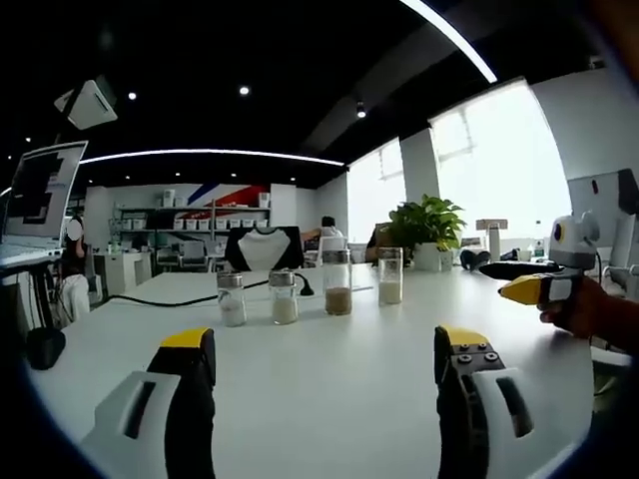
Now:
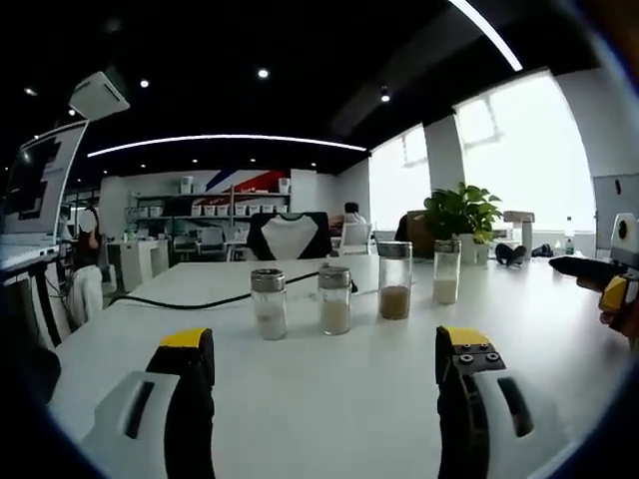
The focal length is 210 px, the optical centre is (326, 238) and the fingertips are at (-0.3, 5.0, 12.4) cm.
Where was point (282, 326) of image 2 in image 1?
[241, 316]
